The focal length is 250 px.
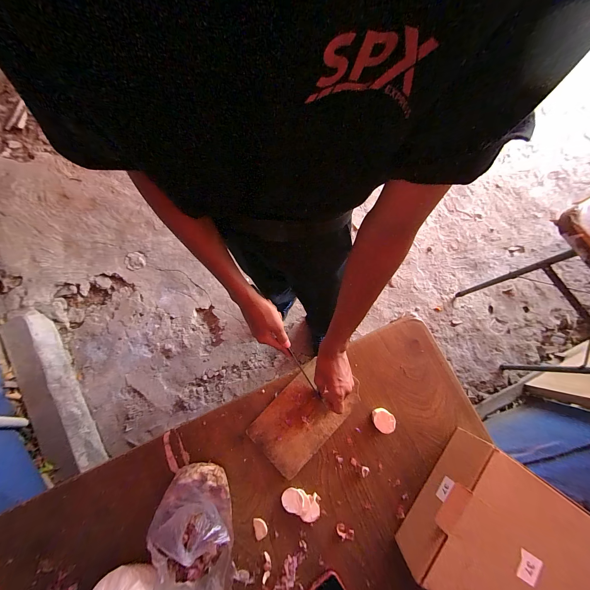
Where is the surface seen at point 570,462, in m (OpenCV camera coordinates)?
(1.004, 0.612, 0.922)

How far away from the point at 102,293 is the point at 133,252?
0.279 meters

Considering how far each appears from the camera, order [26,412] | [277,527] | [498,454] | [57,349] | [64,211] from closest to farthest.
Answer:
[498,454] < [277,527] < [26,412] < [57,349] < [64,211]

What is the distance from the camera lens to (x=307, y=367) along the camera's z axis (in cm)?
57.3

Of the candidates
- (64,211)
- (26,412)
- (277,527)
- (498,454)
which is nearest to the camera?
(498,454)

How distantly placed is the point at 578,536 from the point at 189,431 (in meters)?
0.730

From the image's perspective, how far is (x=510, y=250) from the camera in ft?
4.675

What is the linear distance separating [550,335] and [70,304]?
2607 millimetres

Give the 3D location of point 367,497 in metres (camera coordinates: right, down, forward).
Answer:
(0.152, 0.422, 0.529)

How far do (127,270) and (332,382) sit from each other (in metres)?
1.404

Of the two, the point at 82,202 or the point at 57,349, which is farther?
the point at 82,202

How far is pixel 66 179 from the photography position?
1507 millimetres

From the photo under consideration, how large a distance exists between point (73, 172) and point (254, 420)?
181.4 cm

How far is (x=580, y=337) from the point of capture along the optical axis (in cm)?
128.2

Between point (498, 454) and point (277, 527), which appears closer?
point (498, 454)

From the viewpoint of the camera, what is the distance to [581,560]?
0.417 m

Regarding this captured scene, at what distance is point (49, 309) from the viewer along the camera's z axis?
52.81 inches

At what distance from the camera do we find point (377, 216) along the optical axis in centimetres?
31.3

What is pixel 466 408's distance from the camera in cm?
55.7

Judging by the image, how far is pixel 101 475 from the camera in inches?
22.51

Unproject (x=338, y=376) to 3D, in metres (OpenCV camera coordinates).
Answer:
(0.082, 0.154, 0.478)

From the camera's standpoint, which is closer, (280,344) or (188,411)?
(280,344)

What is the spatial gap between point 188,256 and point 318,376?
1.139 m
